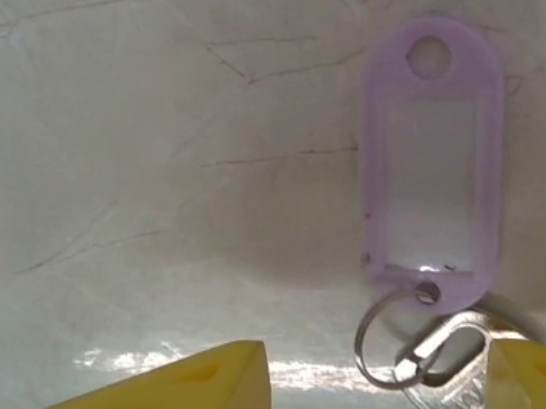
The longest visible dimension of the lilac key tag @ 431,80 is two inches.
